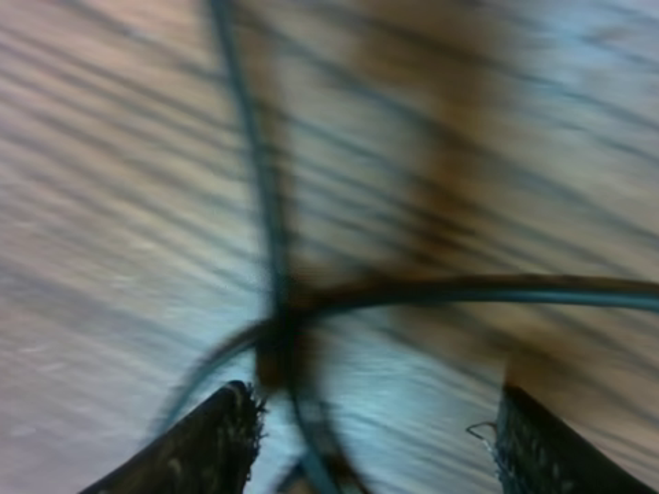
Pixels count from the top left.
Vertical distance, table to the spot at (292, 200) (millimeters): 0
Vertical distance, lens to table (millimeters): 81
